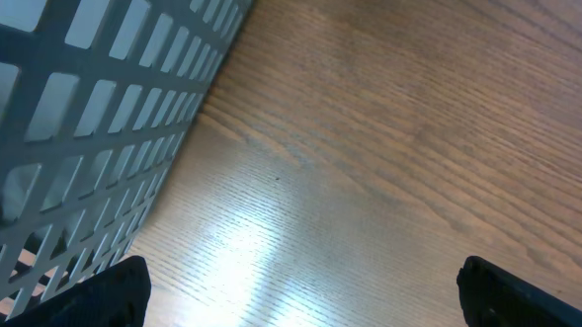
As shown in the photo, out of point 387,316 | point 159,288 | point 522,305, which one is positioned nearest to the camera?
point 522,305

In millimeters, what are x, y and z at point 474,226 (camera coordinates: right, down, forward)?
(182, 63, 311)

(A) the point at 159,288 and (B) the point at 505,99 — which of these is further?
(A) the point at 159,288

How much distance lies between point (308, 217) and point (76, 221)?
0.205 metres

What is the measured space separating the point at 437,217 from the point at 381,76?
15.0 cm

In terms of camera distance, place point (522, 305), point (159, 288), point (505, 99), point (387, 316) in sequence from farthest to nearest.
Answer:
point (159, 288) > point (387, 316) > point (505, 99) > point (522, 305)

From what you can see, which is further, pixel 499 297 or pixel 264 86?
pixel 264 86

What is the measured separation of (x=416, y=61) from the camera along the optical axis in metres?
0.300

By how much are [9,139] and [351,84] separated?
10.34 inches

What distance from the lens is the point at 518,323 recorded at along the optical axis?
0.065 metres

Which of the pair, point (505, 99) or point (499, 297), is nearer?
point (499, 297)

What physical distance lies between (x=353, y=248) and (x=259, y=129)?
6.04 inches

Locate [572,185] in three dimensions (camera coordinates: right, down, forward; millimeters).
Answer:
(271, 21, 297)

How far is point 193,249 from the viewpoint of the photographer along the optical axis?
34.3 cm

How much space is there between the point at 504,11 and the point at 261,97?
241mm

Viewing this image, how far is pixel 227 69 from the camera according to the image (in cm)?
32.0

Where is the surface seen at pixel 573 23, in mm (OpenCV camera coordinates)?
(258, -128, 282)

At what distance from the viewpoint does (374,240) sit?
12.71 inches

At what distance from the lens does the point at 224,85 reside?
12.65 inches

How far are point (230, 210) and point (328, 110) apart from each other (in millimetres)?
143

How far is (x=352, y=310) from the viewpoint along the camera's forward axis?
333 mm

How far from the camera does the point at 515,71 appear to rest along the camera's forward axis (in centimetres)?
29.2

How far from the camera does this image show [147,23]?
145 mm
